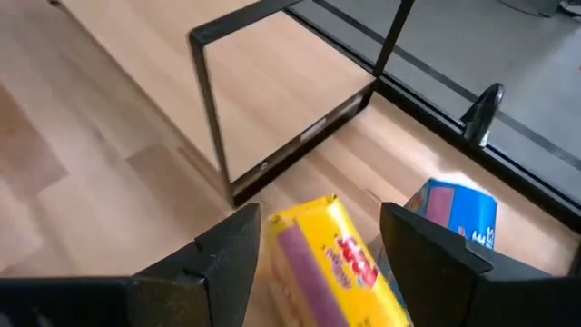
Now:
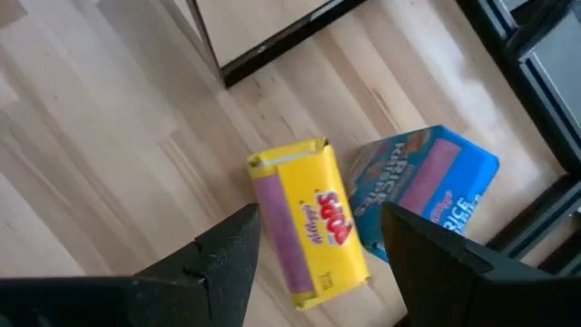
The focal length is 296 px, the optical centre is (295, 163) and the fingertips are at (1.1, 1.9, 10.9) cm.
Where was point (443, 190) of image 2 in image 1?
[454, 225]
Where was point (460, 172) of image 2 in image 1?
[462, 208]
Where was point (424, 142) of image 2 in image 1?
[422, 198]
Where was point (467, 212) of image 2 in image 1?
[486, 244]
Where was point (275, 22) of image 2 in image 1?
[273, 142]
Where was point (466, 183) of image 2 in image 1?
[472, 217]
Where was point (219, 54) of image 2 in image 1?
[229, 173]
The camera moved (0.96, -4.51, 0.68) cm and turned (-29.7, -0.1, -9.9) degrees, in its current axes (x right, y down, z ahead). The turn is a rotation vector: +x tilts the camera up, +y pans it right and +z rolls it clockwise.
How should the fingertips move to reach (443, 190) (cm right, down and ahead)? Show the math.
Match in image 1: (454, 225)
Lens distortion: small
Without the rotation = (454, 225) rotated by (29.7, 0.1, 9.9) degrees = (456, 96)
Shift in y = 96 - 190 = -94 px
Pixels from centre = 96 - 163 = -67 px
Depth = (focal length * move down - pixels from centre * move ahead) / shift = (296 * (-4.51) - (-67) * 0.68) / (-94) = (-1334.96 - (-45.56)) / (-94) = -1289.4 / (-94) = 13.7 cm
Right of the camera = (x - centre x) * depth / focal length = (443 - 295) * 13.7 / 296 = 6.8 cm
Down from the camera = (y - centre y) * depth / focal length = (190 - 163) * 13.7 / 296 = 1.2 cm
Offset = (right, down, depth) - fingertips = (6.8, 1.2, 13.7) - (1.1, 1.9, 10.9) = (5.7, -0.7, 2.8) cm
Between the fingers? no
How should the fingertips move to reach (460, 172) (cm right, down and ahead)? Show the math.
Match in image 1: (462, 208)
Lens distortion: small
Without the rotation = (462, 208) rotated by (29.7, 0.1, 9.9) degrees = (471, 80)
Shift in y = 80 - 172 = -92 px
Pixels from centre = 80 - 163 = -83 px
Depth = (focal length * move down - pixels from centre * move ahead) / shift = (296 * (-4.51) - (-83) * 0.68) / (-92) = (-1334.96 - (-56.44)) / (-92) = -1278.52 / (-92) = 13.9 cm
Right of the camera = (x - centre x) * depth / focal length = (460 - 295) * 13.9 / 296 = 7.7 cm
Down from the camera = (y - centre y) * depth / focal length = (172 - 163) * 13.9 / 296 = 0.4 cm
Offset = (right, down, depth) - fingertips = (7.7, 0.4, 13.9) - (1.1, 1.9, 10.9) = (6.6, -1.5, 3.0) cm
Between the fingers? no
